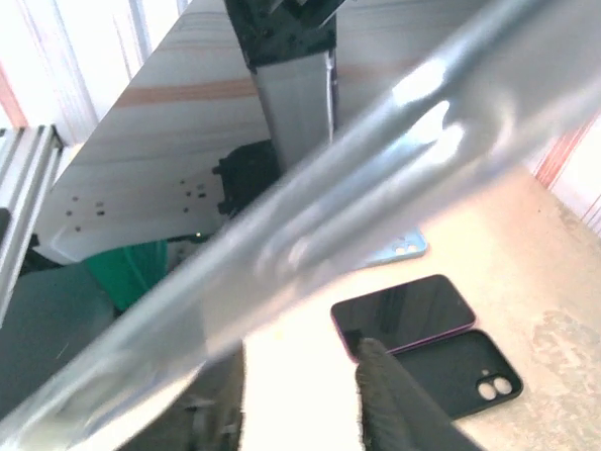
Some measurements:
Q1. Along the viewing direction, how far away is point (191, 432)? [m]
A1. Approximately 0.061 meters.

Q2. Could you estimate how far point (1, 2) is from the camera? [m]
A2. Approximately 0.547 meters.

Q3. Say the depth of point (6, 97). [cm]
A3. Approximately 63.3 centimeters.

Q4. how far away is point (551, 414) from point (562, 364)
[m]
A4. Approximately 0.059 meters.

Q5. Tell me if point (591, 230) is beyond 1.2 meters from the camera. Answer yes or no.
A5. No.

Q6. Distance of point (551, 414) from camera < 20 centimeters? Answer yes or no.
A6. No.

